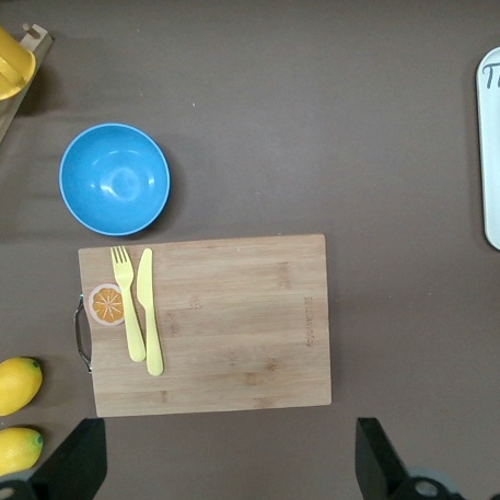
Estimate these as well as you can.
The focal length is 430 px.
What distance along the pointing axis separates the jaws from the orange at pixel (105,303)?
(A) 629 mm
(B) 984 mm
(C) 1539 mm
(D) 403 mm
D

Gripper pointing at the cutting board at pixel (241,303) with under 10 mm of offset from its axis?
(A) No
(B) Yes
A

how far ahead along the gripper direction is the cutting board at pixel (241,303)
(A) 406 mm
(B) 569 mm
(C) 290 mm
A

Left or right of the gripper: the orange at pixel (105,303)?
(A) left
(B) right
A

